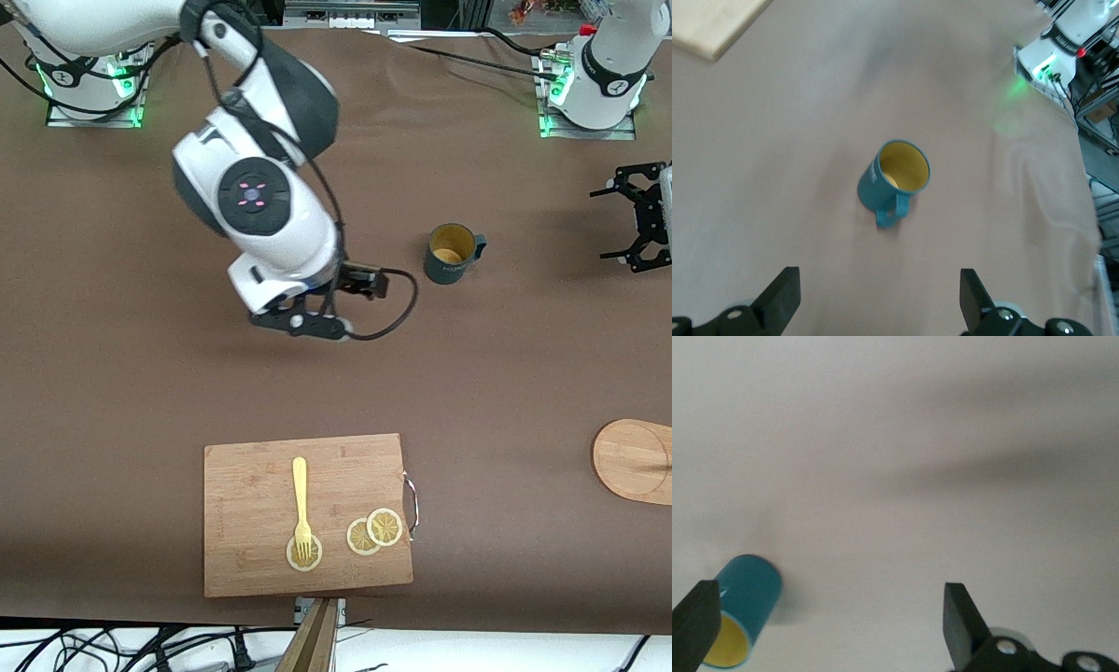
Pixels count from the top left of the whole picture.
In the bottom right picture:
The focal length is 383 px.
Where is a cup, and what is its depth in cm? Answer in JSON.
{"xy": [746, 609], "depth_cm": 38.5}
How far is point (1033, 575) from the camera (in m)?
0.399
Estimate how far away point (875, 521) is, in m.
0.410
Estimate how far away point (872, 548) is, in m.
0.421
